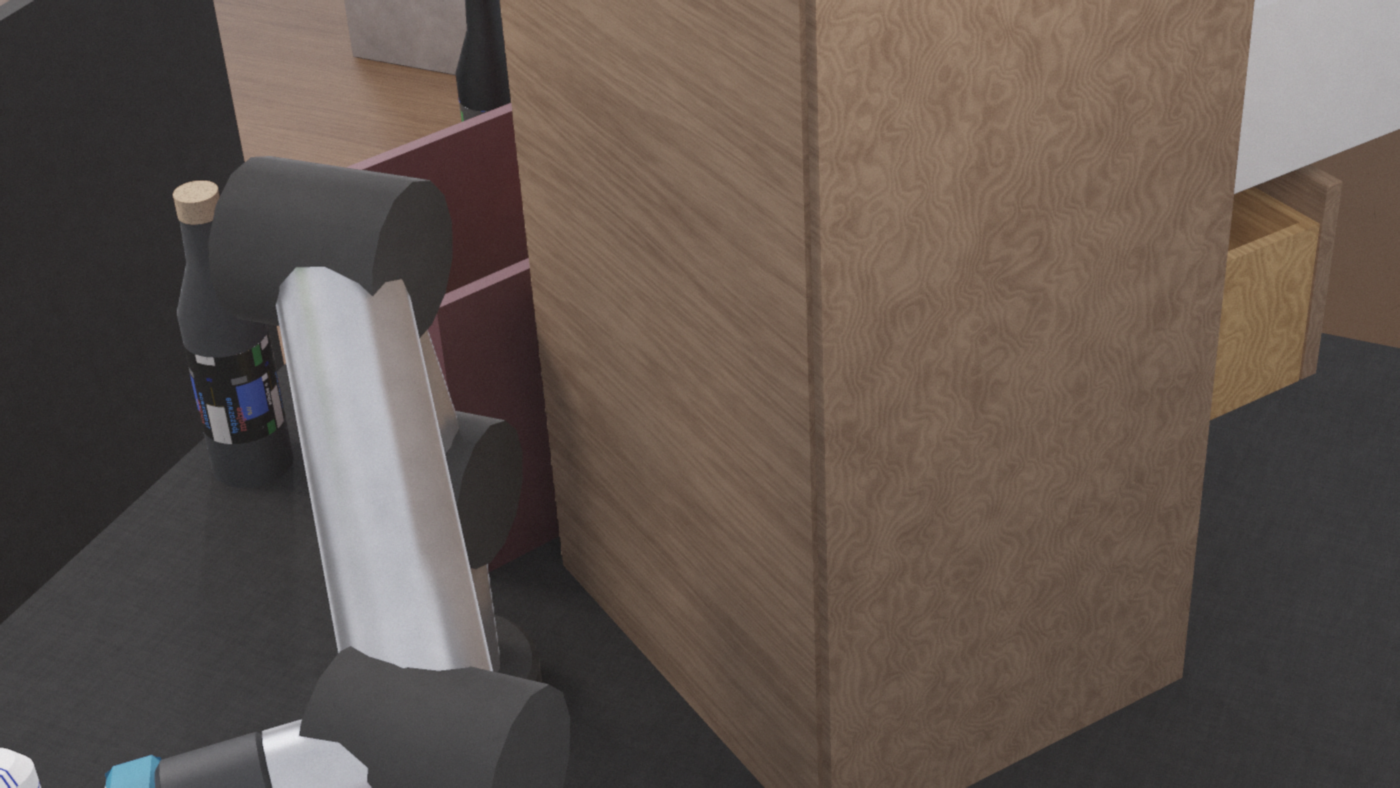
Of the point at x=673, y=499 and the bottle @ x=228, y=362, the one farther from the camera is the bottle @ x=228, y=362.
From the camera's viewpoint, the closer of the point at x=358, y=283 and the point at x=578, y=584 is the point at x=358, y=283.
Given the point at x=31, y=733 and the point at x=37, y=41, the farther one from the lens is the point at x=37, y=41.
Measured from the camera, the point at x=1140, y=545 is 1.25m away.
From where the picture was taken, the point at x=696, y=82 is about 1.05m away.
